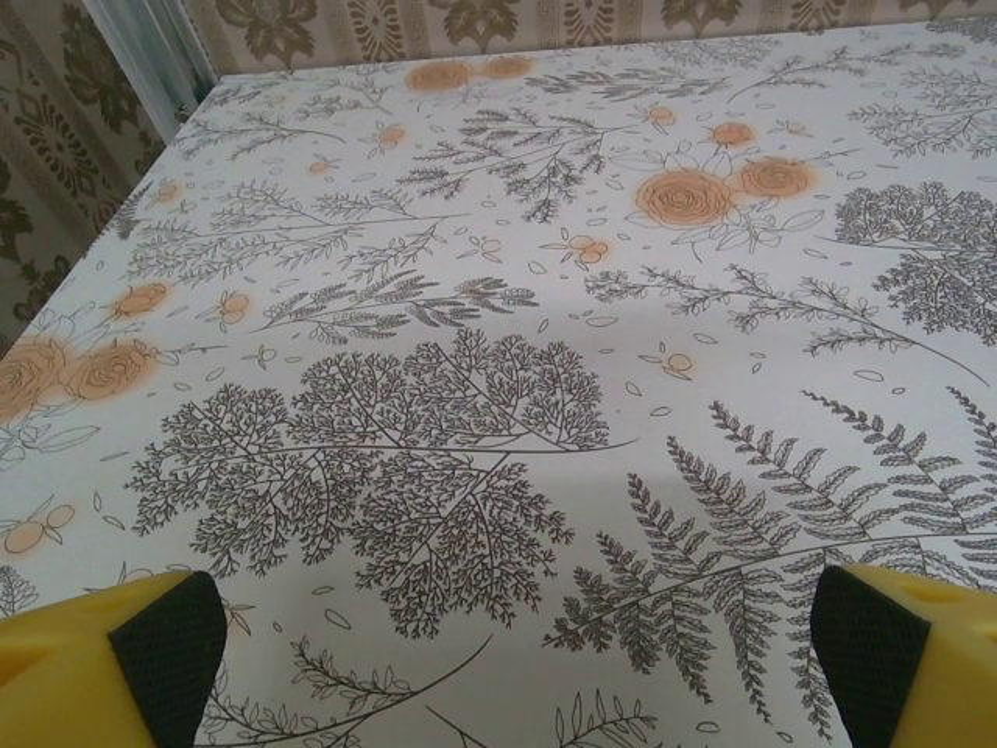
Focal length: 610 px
(1) Compute the distance from the fingertips to the sheet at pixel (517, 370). No need to be exact. Tell me briefly.
Solution: 12 centimetres.
